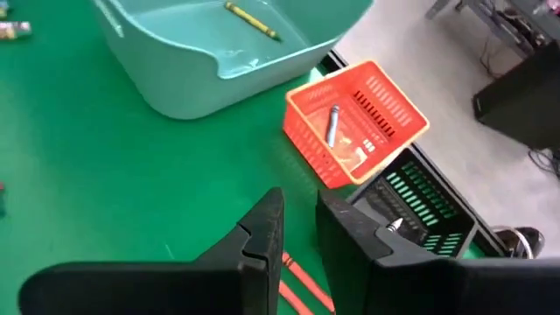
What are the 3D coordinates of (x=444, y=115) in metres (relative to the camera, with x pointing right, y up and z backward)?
(1.141, 0.272, -1.947)

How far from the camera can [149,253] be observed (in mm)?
229

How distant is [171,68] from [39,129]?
13.9 cm

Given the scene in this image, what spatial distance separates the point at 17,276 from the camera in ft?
0.641

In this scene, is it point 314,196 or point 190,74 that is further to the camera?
point 314,196

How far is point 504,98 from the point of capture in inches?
74.32

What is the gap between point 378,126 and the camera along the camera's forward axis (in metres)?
0.380

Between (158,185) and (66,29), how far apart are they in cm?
20.3

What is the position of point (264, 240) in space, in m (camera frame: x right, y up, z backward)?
(-0.003, -0.020, -0.067)

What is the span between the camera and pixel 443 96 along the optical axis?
204.2 cm

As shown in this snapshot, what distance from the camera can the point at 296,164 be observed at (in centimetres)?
31.6

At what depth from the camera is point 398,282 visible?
51 millimetres

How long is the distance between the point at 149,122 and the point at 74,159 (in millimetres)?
71

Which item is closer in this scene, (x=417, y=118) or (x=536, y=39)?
(x=417, y=118)

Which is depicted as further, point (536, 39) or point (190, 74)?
point (536, 39)

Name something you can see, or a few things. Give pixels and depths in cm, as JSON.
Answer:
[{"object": "yellow crayon", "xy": [254, 20], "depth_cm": 39.1}]

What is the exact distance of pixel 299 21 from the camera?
1.325 ft

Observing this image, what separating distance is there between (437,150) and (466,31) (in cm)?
167.4
